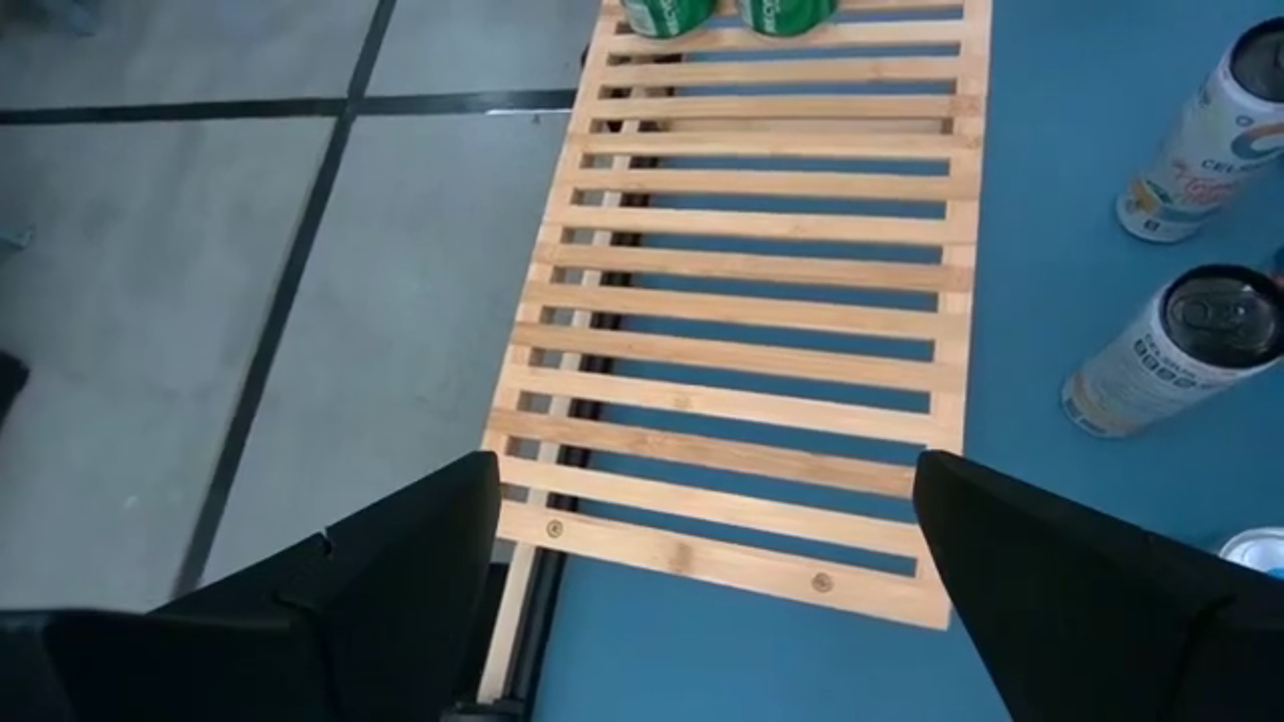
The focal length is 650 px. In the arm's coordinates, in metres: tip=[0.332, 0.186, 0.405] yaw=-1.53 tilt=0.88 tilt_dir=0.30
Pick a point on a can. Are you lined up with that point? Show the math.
Can: pixel (1200, 341)
Going straight down, the gripper lands at: (837, 652)
Gap right in the image ≈ 0.194 m
Gap up in the image ≈ 0.120 m
Image right, in the arm's axes = (cos(yaw), sin(yaw)) = (cos(-1.53), sin(-1.53)) = (0.041, -0.999)
Image up, in the arm's axes = (-sin(yaw), cos(yaw)) = (0.999, 0.041)
Move = gap right × image right + gap up × image up = 0.194 × (0.041, -0.999) + 0.120 × (0.999, 0.041) = (0.128, -0.189) m
Target = tip + move = (0.332, 0.186) + (0.128, -0.189) = (0.460, -0.003) m
Distance to move = √(0.128² + (-0.189)²) = 0.228 m
Lined up (within 0.02 m)? 0.228 ≥ 0.02, so no
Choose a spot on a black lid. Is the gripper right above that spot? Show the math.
Black lid: pixel (1224, 301)
Going straight down, the gripper lands at: (837, 652)
Gap right in the image ≈ 0.210 m
Gap up in the image ≈ 0.140 m
Image right, in the arm's axes = (cos(yaw), sin(yaw)) = (cos(-1.53), sin(-1.53)) = (0.041, -0.999)
Image up, in the arm's axes = (-sin(yaw), cos(yaw)) = (0.999, 0.041)
Move = gap right × image right + gap up × image up = 0.210 × (0.041, -0.999) + 0.140 × (0.999, 0.041) = (0.148, -0.204) m
Target = tip + move = (0.332, 0.186) + (0.148, -0.204) = (0.480, -0.018) m
Distance to move = √(0.148² + (-0.204)²) = 0.252 m
Lined up (within 0.02 m)? 0.252 ≥ 0.02, so no
